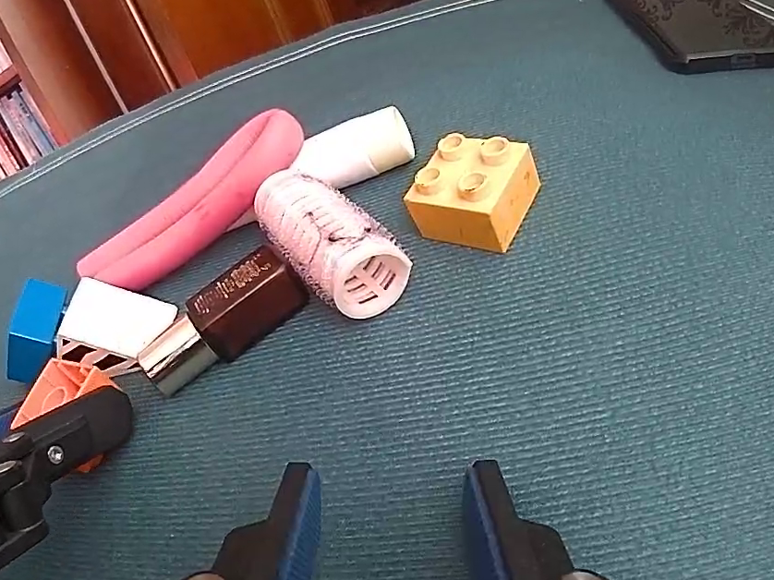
If you subtract the horizontal image position of the yellow brick near (x=475, y=190) from that of the pink foam roller, measured from the left edge, is the result positive? Answer in JSON. -> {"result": "no"}
If the photo were rotated 360 degrees, which side would the pink foam roller end up on, left or right? Answer in JSON. -> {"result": "left"}
Once the picture is given a quarter turn to the left, is the yellow brick near (x=475, y=190) positioned lower or higher than the white tube? Answer in JSON. -> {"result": "higher"}
